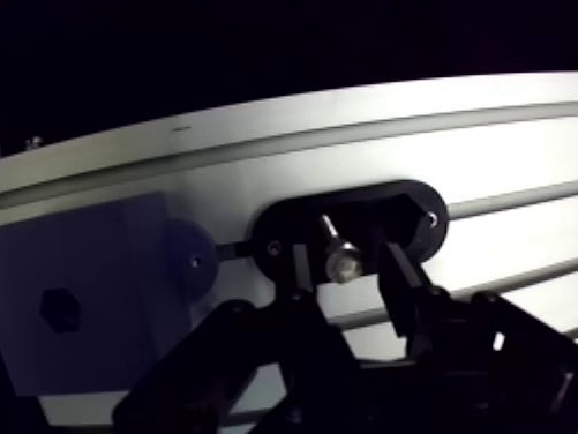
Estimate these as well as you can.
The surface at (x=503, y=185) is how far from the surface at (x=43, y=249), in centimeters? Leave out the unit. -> 23.6
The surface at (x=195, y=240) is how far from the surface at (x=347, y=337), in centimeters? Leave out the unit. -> 9.9
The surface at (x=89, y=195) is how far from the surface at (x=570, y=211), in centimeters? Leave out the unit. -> 28.7
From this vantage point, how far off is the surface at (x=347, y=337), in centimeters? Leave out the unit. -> 23.9
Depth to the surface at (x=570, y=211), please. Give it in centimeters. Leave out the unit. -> 24.0
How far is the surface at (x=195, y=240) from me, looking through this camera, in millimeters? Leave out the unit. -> 217
